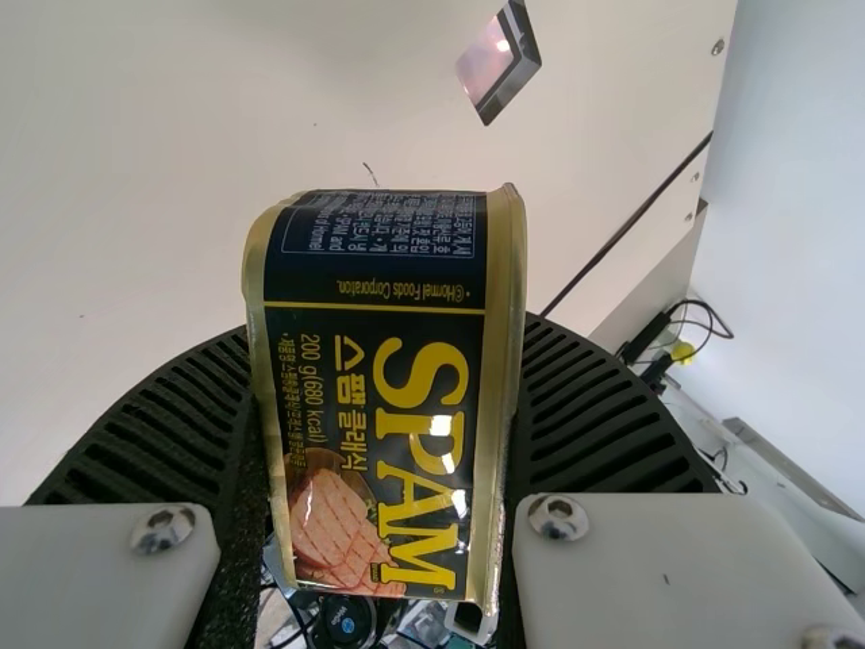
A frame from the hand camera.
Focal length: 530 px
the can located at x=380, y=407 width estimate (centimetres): 4.5
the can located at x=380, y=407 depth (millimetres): 97
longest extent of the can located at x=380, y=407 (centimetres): 8.7
